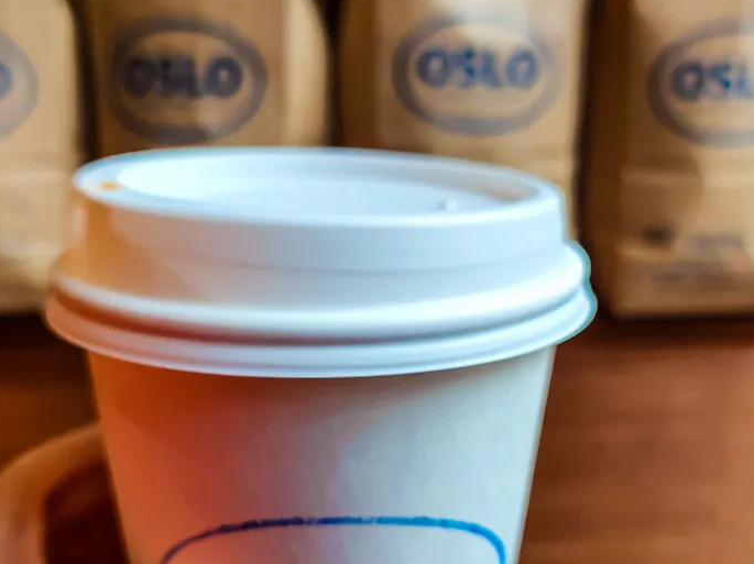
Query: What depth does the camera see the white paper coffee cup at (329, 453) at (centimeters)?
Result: Its depth is about 23 cm.
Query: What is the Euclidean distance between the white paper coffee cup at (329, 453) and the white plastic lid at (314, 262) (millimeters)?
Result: 32 mm
